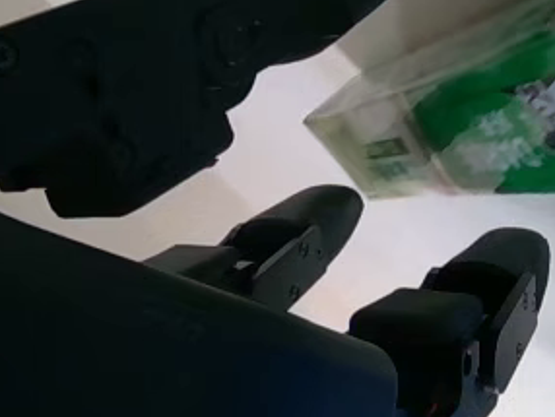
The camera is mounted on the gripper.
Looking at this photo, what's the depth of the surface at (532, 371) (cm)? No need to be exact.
About 40 centimeters
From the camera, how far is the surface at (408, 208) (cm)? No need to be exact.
About 33 centimeters
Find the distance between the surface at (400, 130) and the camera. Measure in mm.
About 180 millimeters
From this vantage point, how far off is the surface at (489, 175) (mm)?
About 162 millimeters
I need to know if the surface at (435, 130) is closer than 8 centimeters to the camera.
Nope
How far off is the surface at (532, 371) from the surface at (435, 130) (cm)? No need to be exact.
About 27 centimeters
